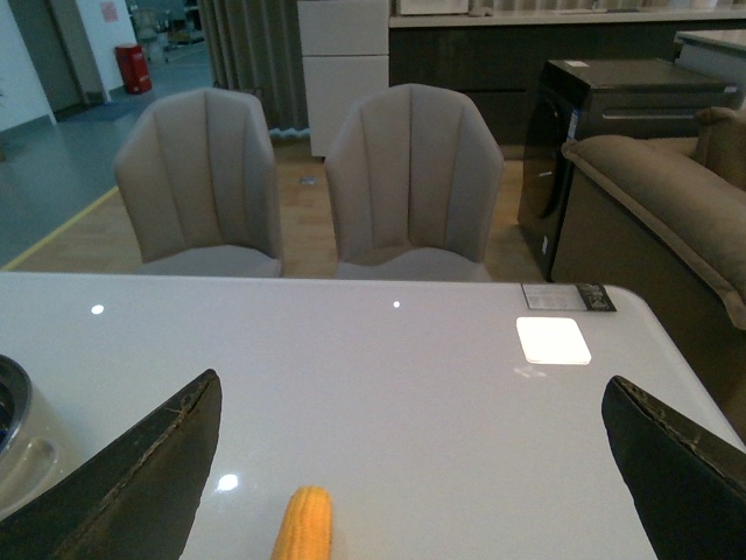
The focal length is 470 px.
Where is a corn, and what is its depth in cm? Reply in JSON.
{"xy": [303, 524], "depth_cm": 36.9}
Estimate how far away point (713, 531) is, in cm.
7.2
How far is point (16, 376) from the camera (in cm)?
39.9
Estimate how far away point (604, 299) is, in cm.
74.0
